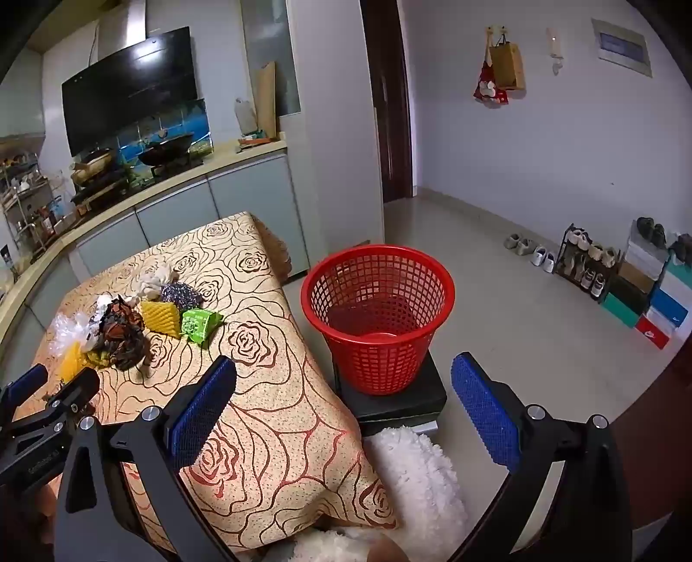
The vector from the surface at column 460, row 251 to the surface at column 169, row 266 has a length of 159.5 cm.
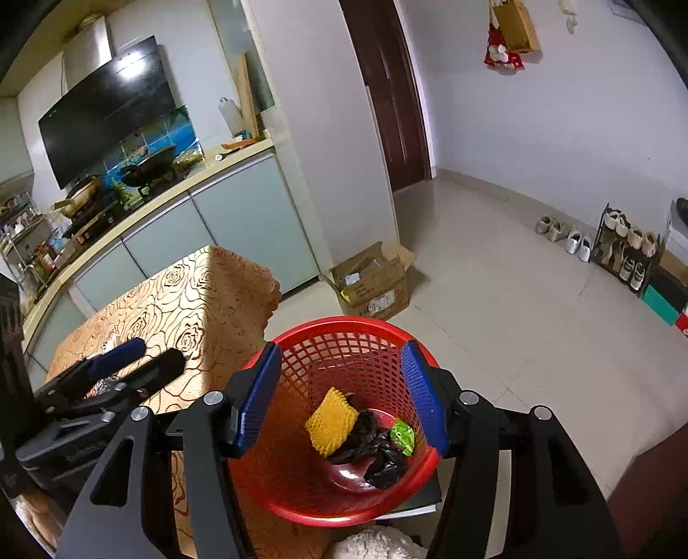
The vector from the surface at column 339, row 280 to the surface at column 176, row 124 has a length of 127.2 cm.
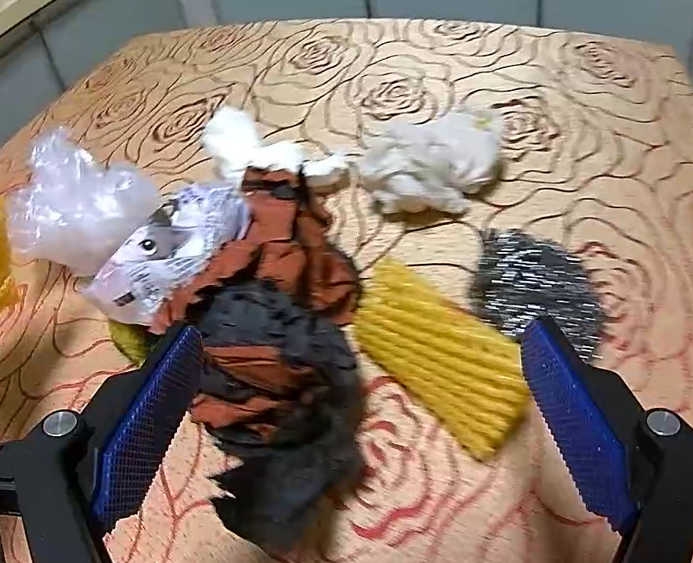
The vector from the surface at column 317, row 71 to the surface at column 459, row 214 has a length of 21.5 cm.
